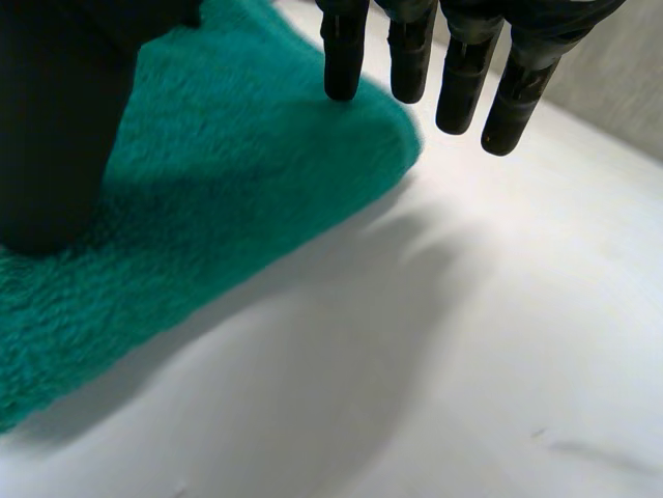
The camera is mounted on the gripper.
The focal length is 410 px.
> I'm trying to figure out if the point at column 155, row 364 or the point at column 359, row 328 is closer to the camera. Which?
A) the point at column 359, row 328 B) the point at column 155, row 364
B
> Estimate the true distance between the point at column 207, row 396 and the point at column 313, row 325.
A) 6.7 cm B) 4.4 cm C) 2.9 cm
B
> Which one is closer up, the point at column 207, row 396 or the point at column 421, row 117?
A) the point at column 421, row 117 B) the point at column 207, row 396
B
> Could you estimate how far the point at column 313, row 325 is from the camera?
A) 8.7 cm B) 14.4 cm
B
